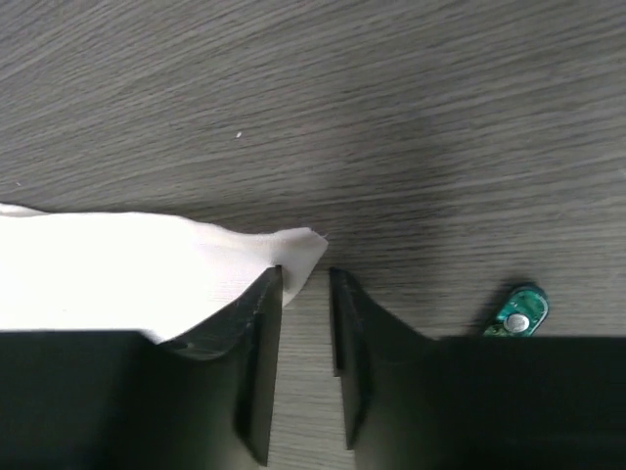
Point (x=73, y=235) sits 207 millimetres from the camera.
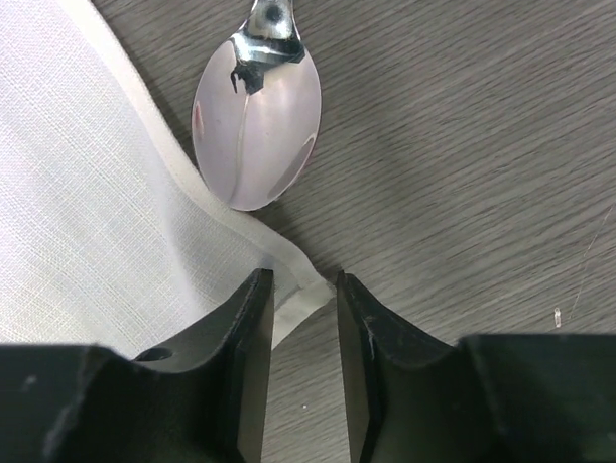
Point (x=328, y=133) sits 144 millimetres from the camera.
